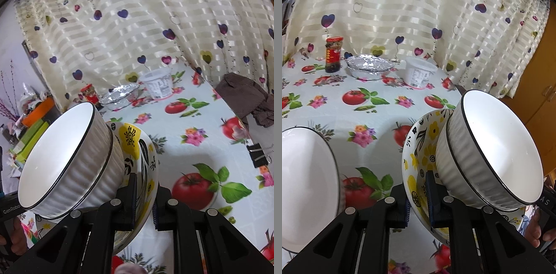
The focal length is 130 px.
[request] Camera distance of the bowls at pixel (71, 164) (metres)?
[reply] The bowls at pixel (71, 164) sits about 0.067 m away.
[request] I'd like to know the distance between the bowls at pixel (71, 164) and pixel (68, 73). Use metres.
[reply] 0.770 m
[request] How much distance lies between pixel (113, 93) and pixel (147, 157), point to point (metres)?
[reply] About 0.541 m apart.
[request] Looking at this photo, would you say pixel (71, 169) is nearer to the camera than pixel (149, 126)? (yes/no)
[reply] yes
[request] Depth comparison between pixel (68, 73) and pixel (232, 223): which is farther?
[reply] Looks like pixel (68, 73).
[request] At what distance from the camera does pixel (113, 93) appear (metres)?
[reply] Looks like 0.589 m.
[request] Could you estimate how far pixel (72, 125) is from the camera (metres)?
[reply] About 0.139 m from the camera.
